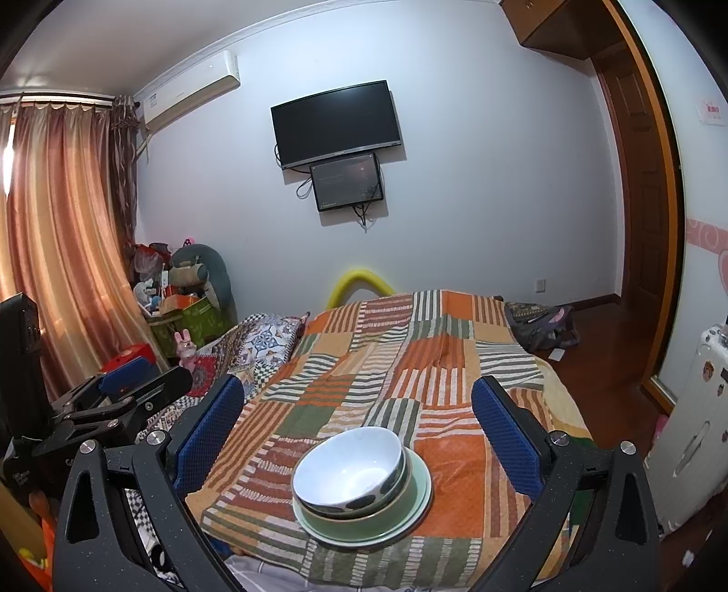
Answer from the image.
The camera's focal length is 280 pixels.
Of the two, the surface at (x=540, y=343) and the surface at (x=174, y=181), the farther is the surface at (x=174, y=181).
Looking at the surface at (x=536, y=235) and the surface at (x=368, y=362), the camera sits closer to the surface at (x=368, y=362).
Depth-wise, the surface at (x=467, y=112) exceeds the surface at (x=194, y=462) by 1.3 m.
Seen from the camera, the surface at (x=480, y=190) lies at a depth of 1.5 m.
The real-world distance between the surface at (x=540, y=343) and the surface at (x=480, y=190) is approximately 1.0 m.
